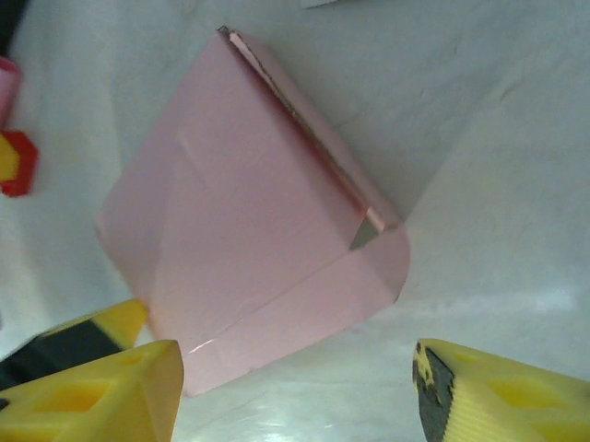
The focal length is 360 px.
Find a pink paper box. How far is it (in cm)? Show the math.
Location: (259, 244)
Edge pixels: (174, 97), (313, 343)
Apparent size = √((313 - 174)² + (343 - 97)²) = 283 px
Actual size ≈ 15.7 cm
Depth = focal length × actual size / apparent size = 360 × 15.7 / 283 = 20.0 cm
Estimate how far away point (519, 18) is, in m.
0.150
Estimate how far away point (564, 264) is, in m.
0.168
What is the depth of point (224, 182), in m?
0.195
